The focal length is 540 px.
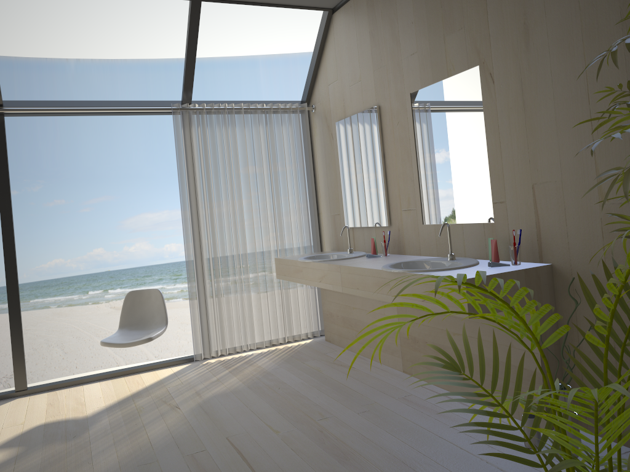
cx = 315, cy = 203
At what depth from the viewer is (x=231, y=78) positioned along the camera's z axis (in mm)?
14754

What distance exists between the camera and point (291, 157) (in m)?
4.83

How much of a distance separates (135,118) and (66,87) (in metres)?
1.78

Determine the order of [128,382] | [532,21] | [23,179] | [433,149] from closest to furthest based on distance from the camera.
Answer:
1. [532,21]
2. [433,149]
3. [128,382]
4. [23,179]

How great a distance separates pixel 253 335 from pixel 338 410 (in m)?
1.60

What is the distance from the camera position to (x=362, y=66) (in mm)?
4076

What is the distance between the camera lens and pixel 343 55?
4.33 metres

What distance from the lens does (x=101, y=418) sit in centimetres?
331

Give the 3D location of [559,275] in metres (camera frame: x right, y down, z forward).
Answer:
(1.16, 0.34, 2.59)

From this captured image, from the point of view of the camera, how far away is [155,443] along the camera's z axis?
9.36 ft

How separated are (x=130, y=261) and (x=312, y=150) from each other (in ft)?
33.9

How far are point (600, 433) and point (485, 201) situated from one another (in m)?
2.09

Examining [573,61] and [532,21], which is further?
[532,21]

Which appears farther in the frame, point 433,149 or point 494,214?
point 433,149

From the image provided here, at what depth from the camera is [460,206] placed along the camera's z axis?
320 cm

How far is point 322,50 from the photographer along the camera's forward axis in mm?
4631

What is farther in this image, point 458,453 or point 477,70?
point 477,70

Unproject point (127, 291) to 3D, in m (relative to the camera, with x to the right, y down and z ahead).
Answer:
(-4.79, 2.24, 13.92)

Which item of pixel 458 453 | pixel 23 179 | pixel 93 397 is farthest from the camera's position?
pixel 23 179

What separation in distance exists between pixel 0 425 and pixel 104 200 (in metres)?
11.1

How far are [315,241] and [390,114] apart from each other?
1.52 metres

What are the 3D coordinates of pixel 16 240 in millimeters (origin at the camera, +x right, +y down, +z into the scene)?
(-7088, 887, 12950)

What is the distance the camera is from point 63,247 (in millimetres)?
13407
